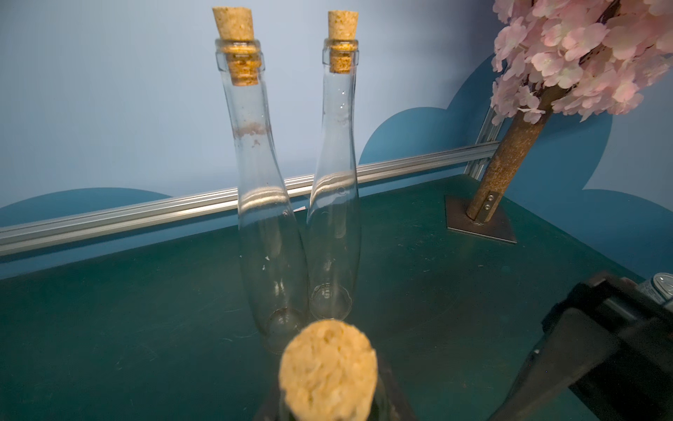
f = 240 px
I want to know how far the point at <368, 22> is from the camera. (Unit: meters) About 0.421 m
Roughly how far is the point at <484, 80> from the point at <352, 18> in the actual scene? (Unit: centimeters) About 62.6 cm
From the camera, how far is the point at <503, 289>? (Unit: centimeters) About 42.2 cm
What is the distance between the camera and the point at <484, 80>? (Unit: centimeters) About 60.6 cm
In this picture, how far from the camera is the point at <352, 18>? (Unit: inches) About 6.3 in
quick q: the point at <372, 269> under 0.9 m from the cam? Yes
